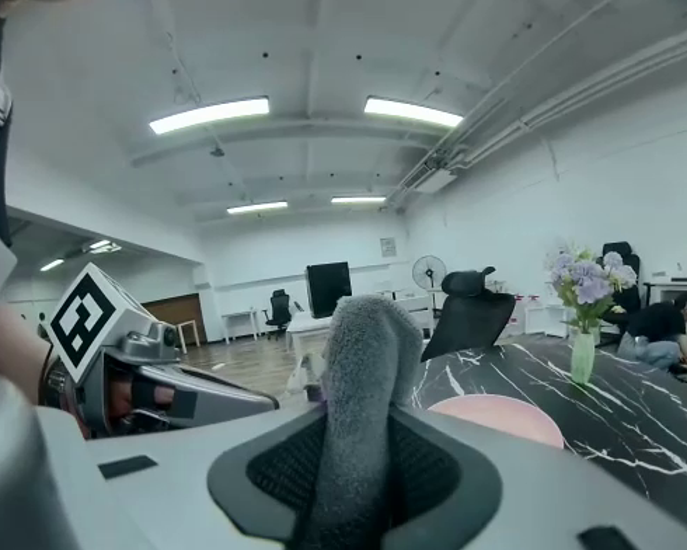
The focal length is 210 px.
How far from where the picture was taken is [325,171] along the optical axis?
169.11 inches

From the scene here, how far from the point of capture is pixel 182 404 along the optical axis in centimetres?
10.5

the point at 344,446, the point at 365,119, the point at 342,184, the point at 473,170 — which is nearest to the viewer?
the point at 344,446

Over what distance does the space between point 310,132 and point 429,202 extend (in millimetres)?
3284

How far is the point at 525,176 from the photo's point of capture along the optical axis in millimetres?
2376

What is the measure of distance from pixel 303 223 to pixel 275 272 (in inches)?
58.44

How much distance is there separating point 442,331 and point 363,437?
3.814 feet

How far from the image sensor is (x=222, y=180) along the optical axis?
3786mm

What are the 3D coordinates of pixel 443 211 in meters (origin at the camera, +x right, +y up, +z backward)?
(2.228, 1.486, -4.423)

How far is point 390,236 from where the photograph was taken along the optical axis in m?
5.91

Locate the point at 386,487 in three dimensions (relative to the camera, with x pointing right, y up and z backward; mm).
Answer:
(18, -98, -68)

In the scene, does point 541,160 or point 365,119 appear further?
point 365,119

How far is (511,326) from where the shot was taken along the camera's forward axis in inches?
101.49

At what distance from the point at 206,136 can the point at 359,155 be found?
102.46 inches

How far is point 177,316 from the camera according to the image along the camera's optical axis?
477.5 cm

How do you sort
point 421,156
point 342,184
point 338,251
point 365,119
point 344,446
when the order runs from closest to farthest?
point 344,446
point 365,119
point 421,156
point 342,184
point 338,251

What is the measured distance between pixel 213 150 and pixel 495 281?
4502mm

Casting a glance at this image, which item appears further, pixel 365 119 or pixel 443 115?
pixel 365 119

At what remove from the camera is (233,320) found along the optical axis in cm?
517.1

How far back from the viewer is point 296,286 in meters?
5.47

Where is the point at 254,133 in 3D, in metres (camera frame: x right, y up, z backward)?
(-1.331, 2.095, -2.797)

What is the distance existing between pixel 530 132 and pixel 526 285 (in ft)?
7.54

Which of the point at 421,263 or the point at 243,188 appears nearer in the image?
the point at 243,188
